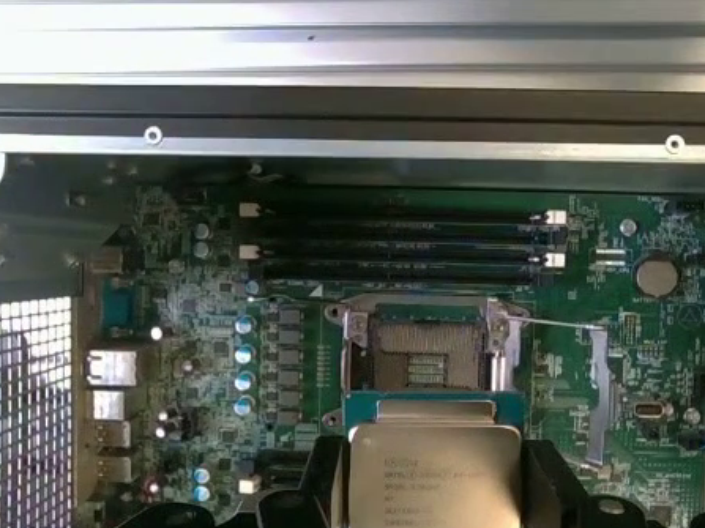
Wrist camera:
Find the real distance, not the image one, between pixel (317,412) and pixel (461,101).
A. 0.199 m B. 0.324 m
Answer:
A
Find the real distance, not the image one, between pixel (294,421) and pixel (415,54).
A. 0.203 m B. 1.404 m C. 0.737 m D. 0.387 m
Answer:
A
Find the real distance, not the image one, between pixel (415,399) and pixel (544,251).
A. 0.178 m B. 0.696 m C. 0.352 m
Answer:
A
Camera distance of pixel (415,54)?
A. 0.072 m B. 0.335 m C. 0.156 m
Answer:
B
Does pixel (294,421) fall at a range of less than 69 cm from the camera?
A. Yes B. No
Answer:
A
